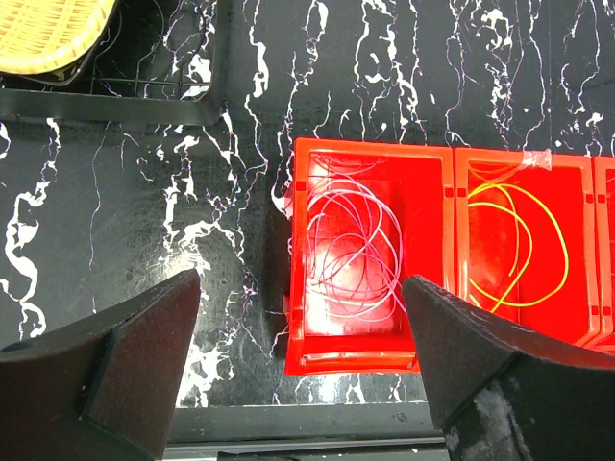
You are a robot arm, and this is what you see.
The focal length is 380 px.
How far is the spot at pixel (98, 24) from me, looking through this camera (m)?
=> 0.272 m
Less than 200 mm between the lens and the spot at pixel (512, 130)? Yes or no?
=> no
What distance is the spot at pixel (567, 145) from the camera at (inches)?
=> 15.2 in
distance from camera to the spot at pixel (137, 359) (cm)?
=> 9.1 cm
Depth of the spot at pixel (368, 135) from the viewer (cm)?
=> 35.4 cm
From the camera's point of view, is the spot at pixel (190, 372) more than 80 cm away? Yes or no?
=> no
